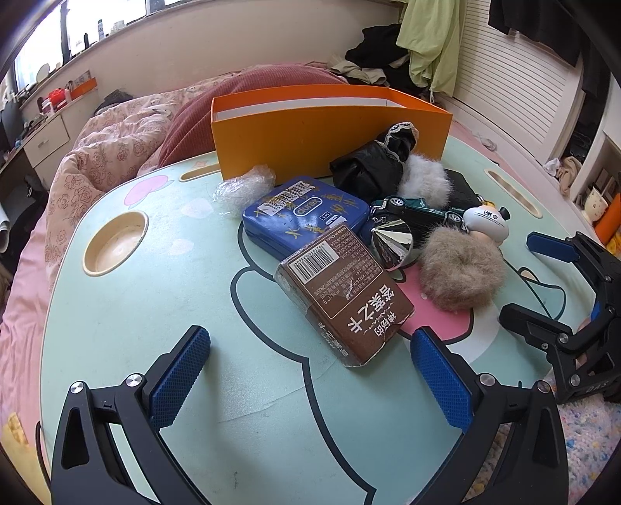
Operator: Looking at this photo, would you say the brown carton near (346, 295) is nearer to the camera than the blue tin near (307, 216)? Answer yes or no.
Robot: Yes
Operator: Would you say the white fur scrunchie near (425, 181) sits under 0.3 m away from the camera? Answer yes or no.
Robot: Yes
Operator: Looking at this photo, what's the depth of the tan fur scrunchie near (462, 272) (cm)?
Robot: About 10.6 cm
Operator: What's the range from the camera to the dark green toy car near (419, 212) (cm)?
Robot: About 13.5 cm
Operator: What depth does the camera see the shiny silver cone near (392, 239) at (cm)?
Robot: About 12.5 cm
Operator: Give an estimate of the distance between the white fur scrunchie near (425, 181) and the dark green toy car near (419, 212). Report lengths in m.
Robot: About 0.030 m
